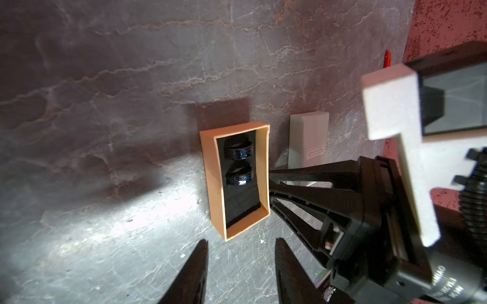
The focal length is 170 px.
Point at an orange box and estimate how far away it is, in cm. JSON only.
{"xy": [208, 135], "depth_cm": 11.5}
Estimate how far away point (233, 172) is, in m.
0.136
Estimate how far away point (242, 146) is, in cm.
12.9
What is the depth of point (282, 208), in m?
0.156
